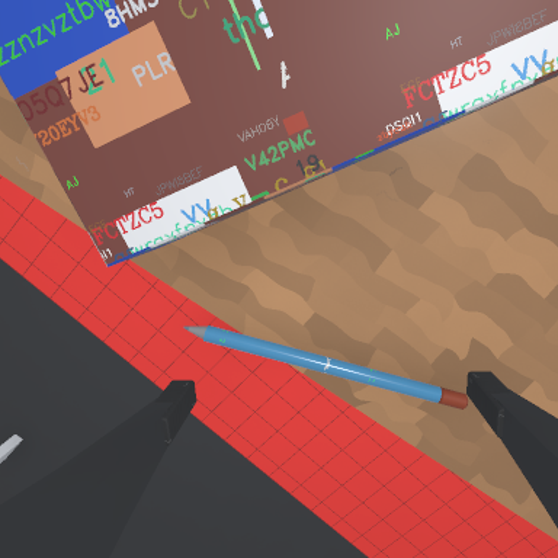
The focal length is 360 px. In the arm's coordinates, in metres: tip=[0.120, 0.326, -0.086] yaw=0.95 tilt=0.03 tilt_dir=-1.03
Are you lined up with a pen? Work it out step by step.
Pen: at (330, 366)
Going straight down, the gripper lands at: (329, 372)
Gap right in the picture ≈ 0.000 m
Gap up in the picture ≈ 0.003 m
Picture right, in the arm's axes = (cos(yaw), sin(yaw)) = (cos(0.95), sin(0.95)) = (0.582, 0.813)
Picture up, in the arm's axes = (-sin(yaw), cos(yaw)) = (-0.813, 0.582)
Move = gap right × picture right + gap up × picture up = 0.000 × (0.582, 0.813) + 0.003 × (-0.813, 0.582) = (-0.002, 0.002) m
Goal = tip + move = (0.120, 0.326) + (-0.002, 0.002) = (0.118, 0.328) m
Distance to move = √((-0.002)² + 0.002²) = 0.003 m
Lined up (within 0.02 m)? 0.003 < 0.02, so yes
